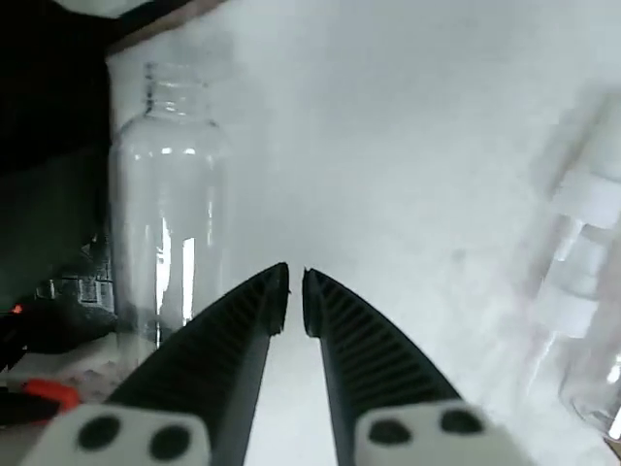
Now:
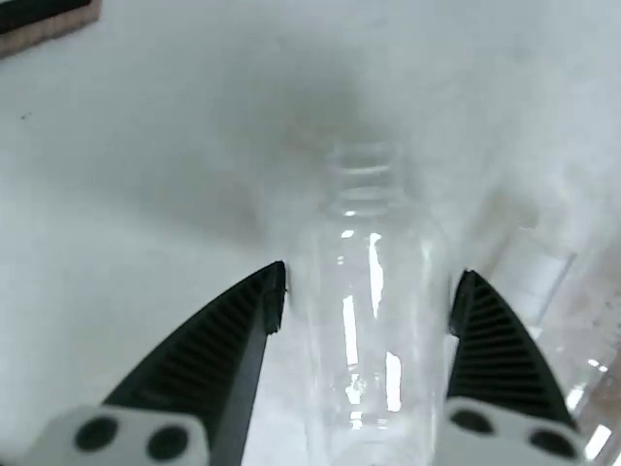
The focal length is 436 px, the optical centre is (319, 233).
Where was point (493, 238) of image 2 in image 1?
[565, 133]
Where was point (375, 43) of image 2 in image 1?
out of view
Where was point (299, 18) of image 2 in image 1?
out of view
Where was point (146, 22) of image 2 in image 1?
out of view
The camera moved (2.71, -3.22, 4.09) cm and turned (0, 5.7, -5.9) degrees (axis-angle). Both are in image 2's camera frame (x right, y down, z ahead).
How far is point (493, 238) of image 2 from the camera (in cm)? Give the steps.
In image 1: (565, 133)
Lens distortion: small
With the camera's turn undone = (565, 133) rotated by (0, -5.7, 5.9) degrees = (519, 160)
Parallax in y = 160 - 238 = -78 px
Pixels from centre = 160 - 233 = -73 px
Depth = (focal length * move down - pixels from centre * move ahead) / parallax = (436 * (-3.22) - (-73) * 4.09) / (-78) = (-1403.92 - (-298.57)) / (-78) = -1105.35 / (-78) = 14.2 cm
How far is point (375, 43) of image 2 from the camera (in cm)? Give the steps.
In image 1: out of view, so can't triangulate
Estimated depth: about 12.3 cm
